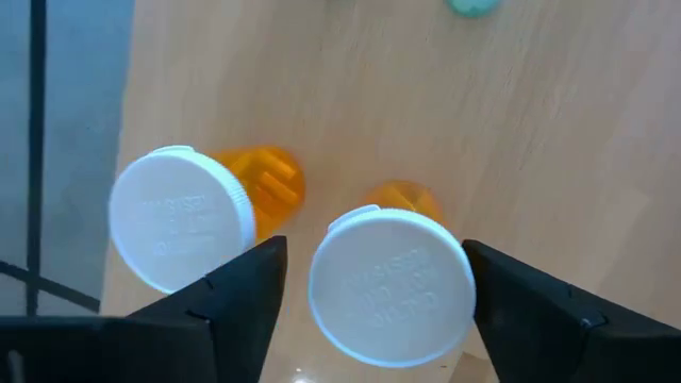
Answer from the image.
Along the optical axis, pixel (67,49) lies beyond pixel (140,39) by 110.3 centimeters.
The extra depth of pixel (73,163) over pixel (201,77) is 121.5 centimeters.
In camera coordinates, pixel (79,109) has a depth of 130.9 centimeters.
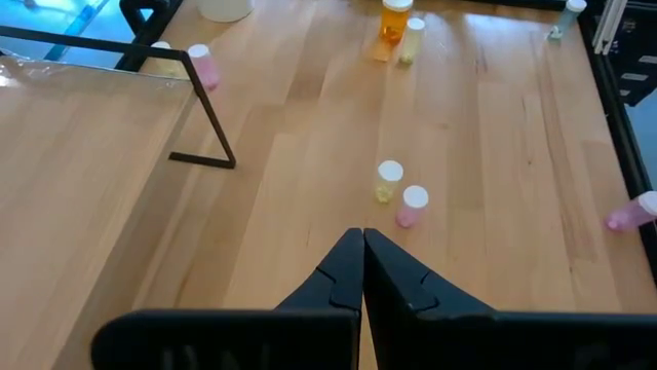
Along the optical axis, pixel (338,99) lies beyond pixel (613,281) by 12.2 centimeters.
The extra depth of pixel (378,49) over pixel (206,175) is 12.0 centimeters.
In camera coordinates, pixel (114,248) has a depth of 23.3 centimeters.
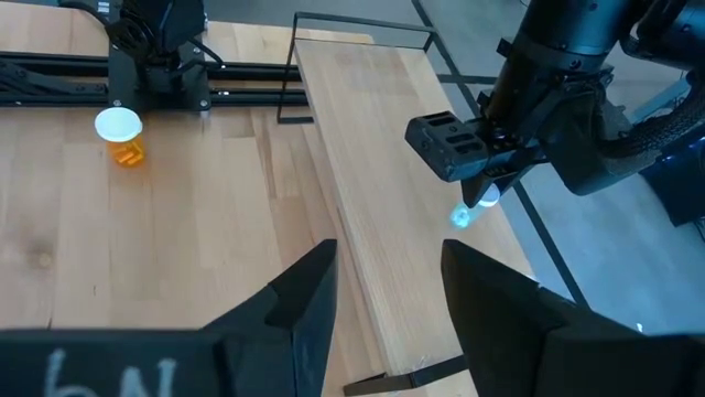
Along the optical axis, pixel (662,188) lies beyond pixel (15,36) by 172.2 centimeters.
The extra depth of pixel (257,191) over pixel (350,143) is 9.8 centimeters.
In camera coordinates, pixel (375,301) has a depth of 31.7 centimeters.
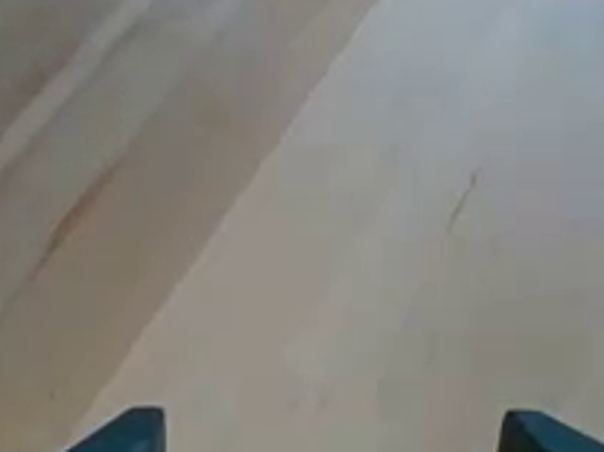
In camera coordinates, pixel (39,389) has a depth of 32.7 centimeters.
